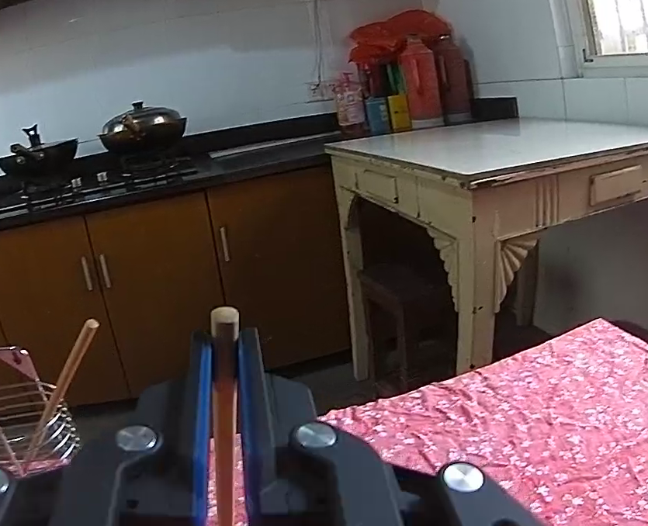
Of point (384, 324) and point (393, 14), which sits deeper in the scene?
point (393, 14)
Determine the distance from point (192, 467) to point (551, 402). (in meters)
0.48 meters
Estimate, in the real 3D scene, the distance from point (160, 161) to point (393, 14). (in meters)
1.23 meters
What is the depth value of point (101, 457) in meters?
0.07 meters
